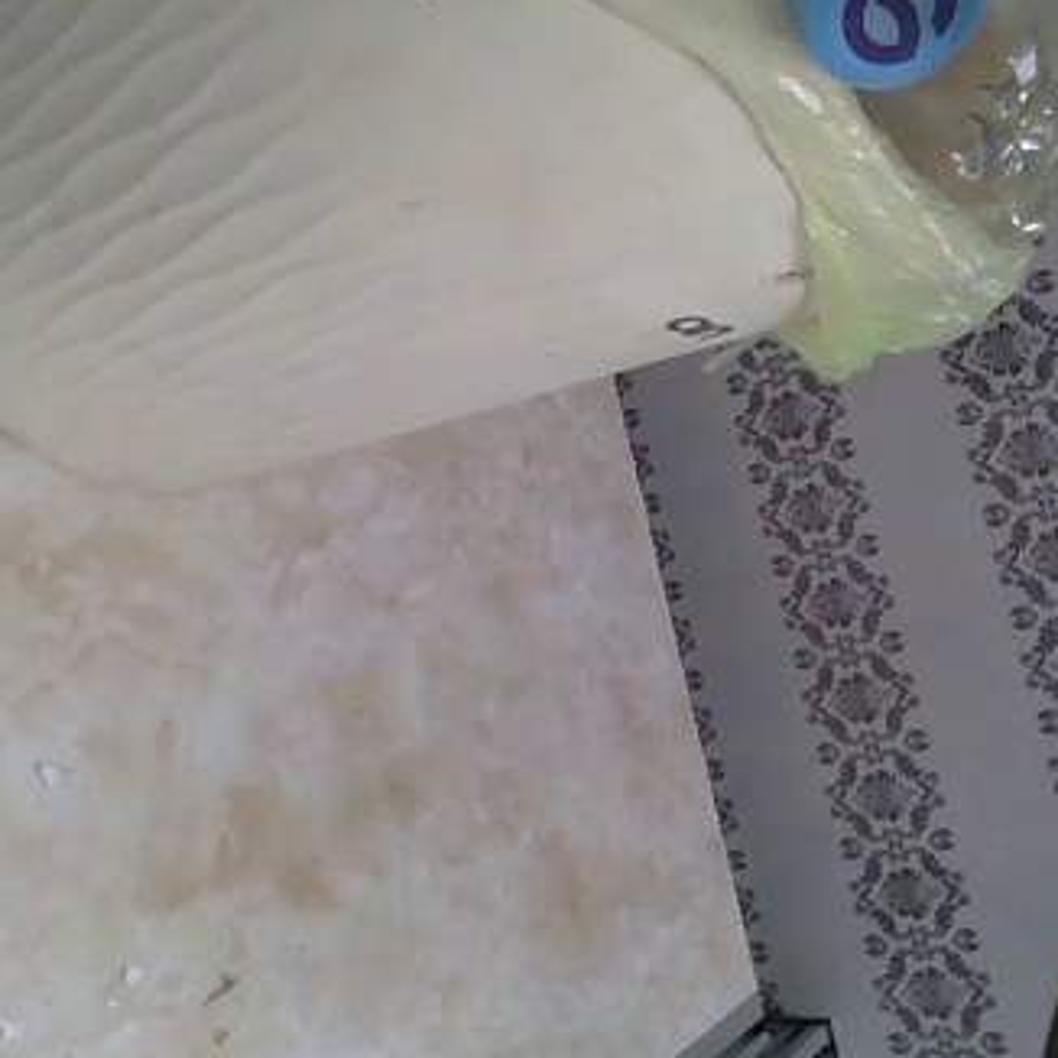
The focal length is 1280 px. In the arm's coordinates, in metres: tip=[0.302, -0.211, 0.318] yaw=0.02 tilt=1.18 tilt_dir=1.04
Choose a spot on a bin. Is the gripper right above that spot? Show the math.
Bin: pixel (277, 128)
Going straight down, the gripper lands: left of the image
Gap right in the image ~ 0.072 m
Gap up in the image ~ 0.199 m
Image right, in the arm's axes = (cos(yaw), sin(yaw)) = (cos(0.02), sin(0.02)) = (1.000, 0.020)
Image up, in the arm's axes = (-sin(yaw), cos(yaw)) = (-0.020, 1.000)
Move = gap right * image right + gap up * image up = 0.072 * (1.000, 0.020) + 0.199 * (-0.020, 1.000) = (0.068, 0.200) m
Target = tip + move = (0.302, -0.211) + (0.068, 0.200) = (0.370, -0.011) m
Length of the move = sqrt(0.068**2 + 0.200**2) = 0.211 m
Lined up (within 0.02 m)? 0.211 >= 0.02, so no
